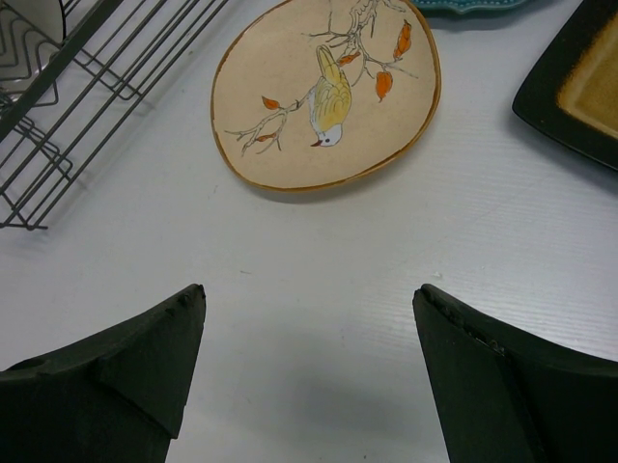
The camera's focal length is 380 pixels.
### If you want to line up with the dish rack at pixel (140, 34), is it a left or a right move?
left

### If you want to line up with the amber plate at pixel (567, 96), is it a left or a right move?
right

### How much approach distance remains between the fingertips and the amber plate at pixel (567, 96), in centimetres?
Looks like 15.8 cm.

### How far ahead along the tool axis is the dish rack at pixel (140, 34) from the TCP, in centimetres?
Something like 37.3 cm.

